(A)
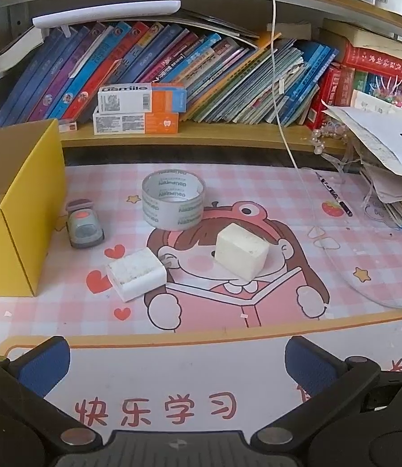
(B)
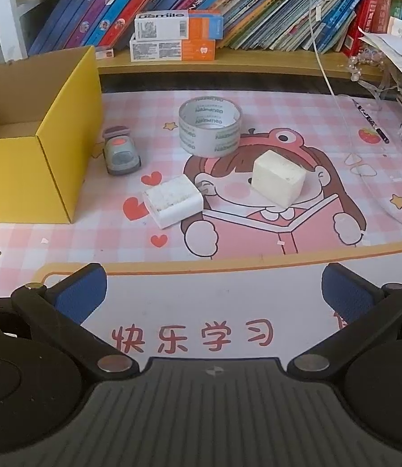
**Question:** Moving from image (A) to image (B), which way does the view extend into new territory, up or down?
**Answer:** Down

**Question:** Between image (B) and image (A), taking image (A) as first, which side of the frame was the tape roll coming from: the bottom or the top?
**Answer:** The bottom

